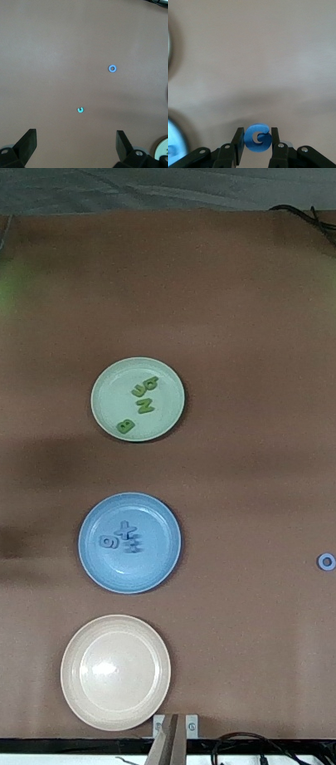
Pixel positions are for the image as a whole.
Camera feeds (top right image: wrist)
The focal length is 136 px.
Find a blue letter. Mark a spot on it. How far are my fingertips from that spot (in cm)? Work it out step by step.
Where the fingertips would meet: at (257, 133), depth ≈ 16.4 cm
Blue letter: at (257, 137), depth ≈ 15.8 cm
Forward = object depth - fingertip depth = 15.8 - 16.4 = -0.6 cm
Right of the fingertips ≈ 0.1 cm
Down from the fingertips ≈ 0.2 cm
Distance = √(forward² + right² + down²) = √((-0.6)² + 0.1² + 0.2²) = 0.6 cm
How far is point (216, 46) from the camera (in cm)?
27.8
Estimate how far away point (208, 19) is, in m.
0.279
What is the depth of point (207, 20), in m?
0.279
